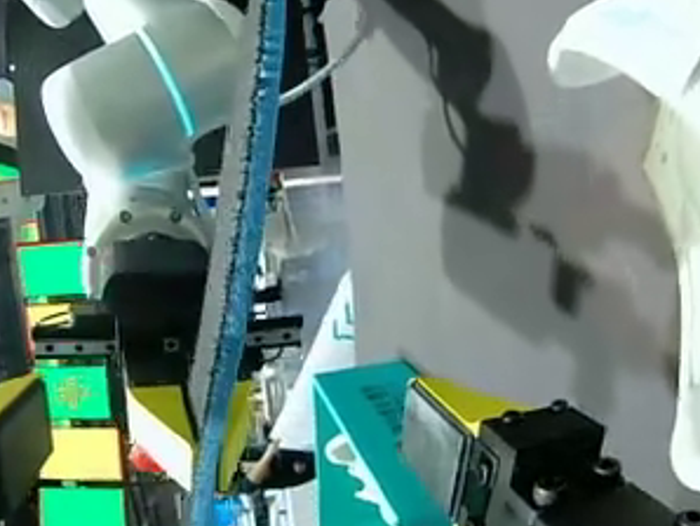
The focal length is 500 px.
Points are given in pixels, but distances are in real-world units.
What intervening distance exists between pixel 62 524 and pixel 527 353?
7.286m

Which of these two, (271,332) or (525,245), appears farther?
(525,245)

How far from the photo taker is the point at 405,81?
60.2cm

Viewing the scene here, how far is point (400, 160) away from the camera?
2.186 ft

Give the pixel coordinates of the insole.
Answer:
(238, 189)

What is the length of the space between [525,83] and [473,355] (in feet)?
0.955

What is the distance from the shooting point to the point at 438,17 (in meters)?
0.481

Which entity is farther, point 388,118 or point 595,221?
point 388,118

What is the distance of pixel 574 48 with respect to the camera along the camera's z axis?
0.107 meters

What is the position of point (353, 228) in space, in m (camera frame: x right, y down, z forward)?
(0.007, -0.063, 0.935)

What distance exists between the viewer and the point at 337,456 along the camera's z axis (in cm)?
64.6

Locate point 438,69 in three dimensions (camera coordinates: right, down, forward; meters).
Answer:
(0.103, -0.207, 0.511)

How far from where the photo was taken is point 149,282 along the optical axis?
23.0cm

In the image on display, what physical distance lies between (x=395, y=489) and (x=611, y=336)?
23.0 cm

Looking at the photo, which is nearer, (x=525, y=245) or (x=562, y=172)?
(x=562, y=172)

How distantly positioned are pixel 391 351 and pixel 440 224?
0.297 meters

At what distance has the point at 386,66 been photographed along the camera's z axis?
64.7cm

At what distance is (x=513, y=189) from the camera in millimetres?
422
